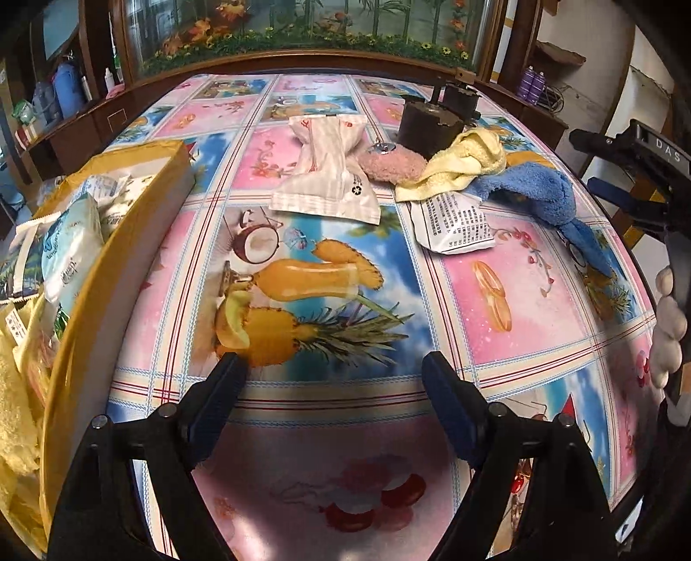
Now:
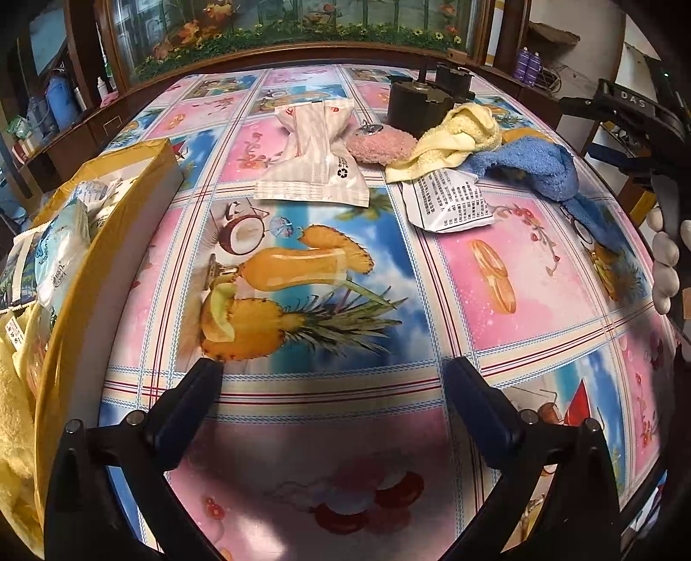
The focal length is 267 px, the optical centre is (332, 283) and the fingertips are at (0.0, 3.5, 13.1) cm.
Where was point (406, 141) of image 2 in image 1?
[417, 163]
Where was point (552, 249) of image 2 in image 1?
[547, 272]
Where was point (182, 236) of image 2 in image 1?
[195, 240]
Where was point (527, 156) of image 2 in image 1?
[530, 182]
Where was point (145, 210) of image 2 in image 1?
[159, 211]
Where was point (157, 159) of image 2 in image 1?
[173, 161]
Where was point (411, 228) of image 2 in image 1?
[418, 248]
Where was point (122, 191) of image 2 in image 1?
[135, 189]
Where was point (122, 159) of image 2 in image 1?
[133, 156]
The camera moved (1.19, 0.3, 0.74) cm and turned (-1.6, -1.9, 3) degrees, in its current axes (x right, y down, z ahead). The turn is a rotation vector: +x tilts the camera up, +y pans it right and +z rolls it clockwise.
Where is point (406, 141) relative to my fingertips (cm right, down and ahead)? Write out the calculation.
In image 1: (417, 163)
Lens distortion: noticeable, but triangulation still works here
Without the rotation = (417, 163) rotated by (1.6, 1.9, -3) degrees = (421, 148)
Disparity in x = 421 − 406 = 15 px
Pixels from centre = 421 − 332 = 89 px
Depth = (focal length × move right − pixels from centre × move ahead) ÷ disparity = (267 × 1.19 − 89 × 0.74) ÷ 15 = (317.73 − 65.86) ÷ 15 = 251.87 ÷ 15 = 16.8 cm
Right of the camera ≈ 5.3 cm
Down from the camera ≈ -10.2 cm
From the fingertips = (right, down, depth) − fingertips = (5.3, -10.2, 16.8) − (0.0, 3.5, 13.1) = (5.3, -13.7, 3.7) cm
Between the fingers? no
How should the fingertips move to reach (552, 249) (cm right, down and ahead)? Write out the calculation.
In image 1: (547, 272)
Lens distortion: too large to triangulate
Depth by eye ≈ 15.5 cm
Right of the camera ≈ 17.3 cm
Down from the camera ≈ -2.6 cm
From the fingertips = (right, down, depth) − fingertips = (17.3, -2.6, 15.5) − (0.0, 3.5, 13.1) = (17.3, -6.1, 2.4) cm
Between the fingers? no
